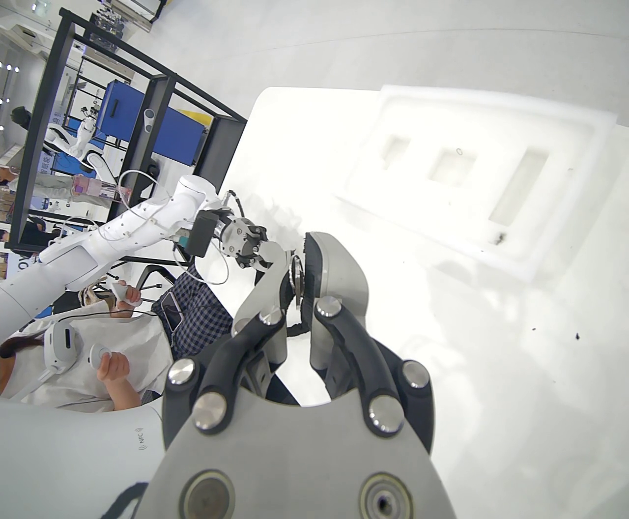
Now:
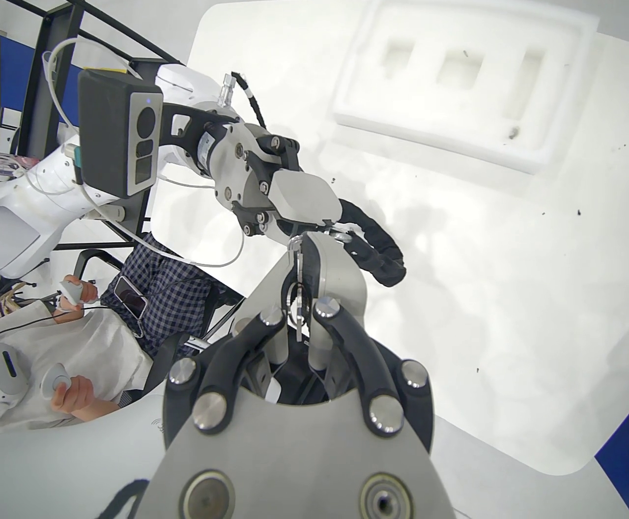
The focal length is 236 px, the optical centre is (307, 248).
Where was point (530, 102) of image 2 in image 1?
[523, 209]
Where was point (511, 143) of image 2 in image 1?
[492, 250]
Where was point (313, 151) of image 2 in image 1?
[320, 221]
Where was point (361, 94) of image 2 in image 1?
[361, 180]
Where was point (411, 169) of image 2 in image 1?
[400, 254]
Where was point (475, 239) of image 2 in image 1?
[455, 339]
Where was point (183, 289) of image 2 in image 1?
[210, 314]
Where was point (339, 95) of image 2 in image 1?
[342, 180]
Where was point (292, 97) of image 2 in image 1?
[311, 172]
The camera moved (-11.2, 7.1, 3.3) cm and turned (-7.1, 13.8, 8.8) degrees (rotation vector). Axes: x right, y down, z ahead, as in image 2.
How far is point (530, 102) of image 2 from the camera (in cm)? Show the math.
Same point in image 1: (523, 209)
Lens distortion: too large to triangulate
Depth ≈ 27.2 cm
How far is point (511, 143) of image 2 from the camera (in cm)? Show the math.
Same point in image 1: (492, 250)
Lens distortion: too large to triangulate
Depth ≈ 28.3 cm
